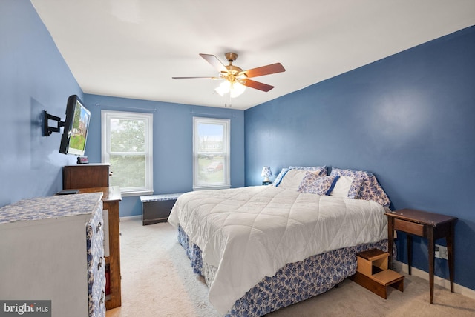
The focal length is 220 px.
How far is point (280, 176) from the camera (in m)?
4.027
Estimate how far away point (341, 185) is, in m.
2.977
